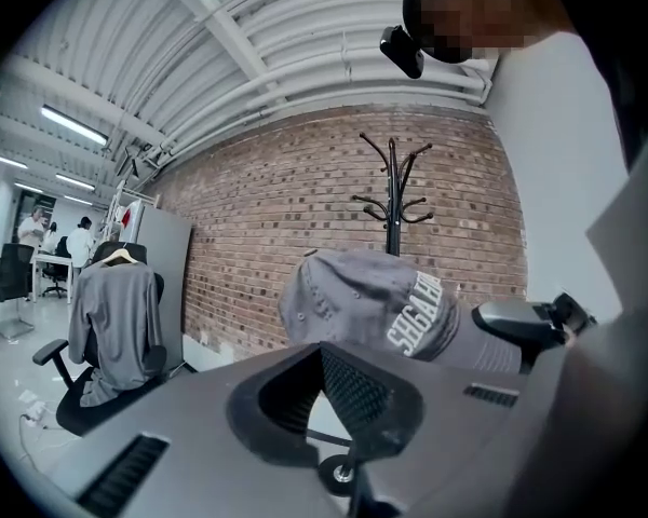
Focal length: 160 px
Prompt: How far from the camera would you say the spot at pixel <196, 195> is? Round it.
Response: 1.46 meters

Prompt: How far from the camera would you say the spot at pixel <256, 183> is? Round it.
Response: 1.21 meters

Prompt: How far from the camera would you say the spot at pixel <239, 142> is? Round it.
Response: 1.38 meters

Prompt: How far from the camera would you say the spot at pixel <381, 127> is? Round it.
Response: 0.99 meters

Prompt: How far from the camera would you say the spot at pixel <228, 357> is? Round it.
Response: 1.09 meters

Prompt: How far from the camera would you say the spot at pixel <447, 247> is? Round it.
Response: 0.80 meters

